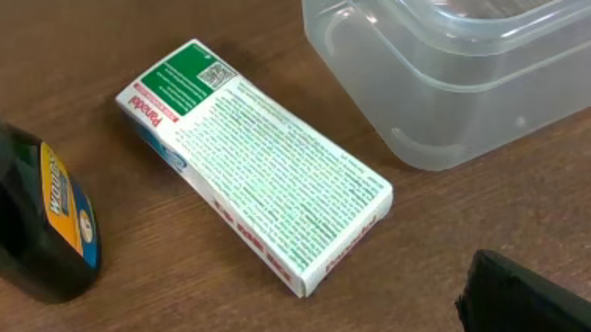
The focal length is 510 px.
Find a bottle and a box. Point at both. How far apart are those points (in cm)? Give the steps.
Bottle: at (13, 202), depth ≈ 16.1 cm
Box: at (295, 194), depth ≈ 19.8 cm
Gap in the image plane ≈ 9.5 cm
Depth gap = 19.8 - 16.1 = 3.7 cm
Straight-line distance = √(gap in the image plane² + depth gap²) = √(9.5² + 3.7²) = 10.2 cm
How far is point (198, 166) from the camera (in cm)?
21.2
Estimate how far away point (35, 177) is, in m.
0.17
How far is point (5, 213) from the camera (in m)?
0.16
